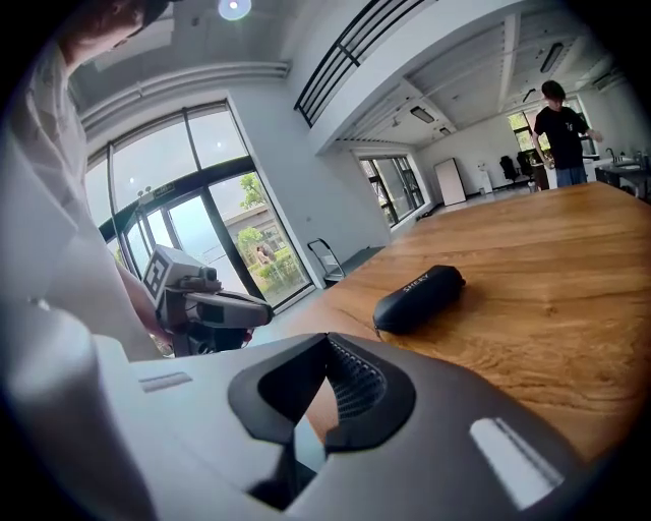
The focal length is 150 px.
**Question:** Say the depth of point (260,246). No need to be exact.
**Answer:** 254 cm

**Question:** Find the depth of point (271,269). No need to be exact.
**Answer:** 262 cm

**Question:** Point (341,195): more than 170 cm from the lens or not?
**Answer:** Yes

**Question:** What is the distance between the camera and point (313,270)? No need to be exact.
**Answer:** 261 cm

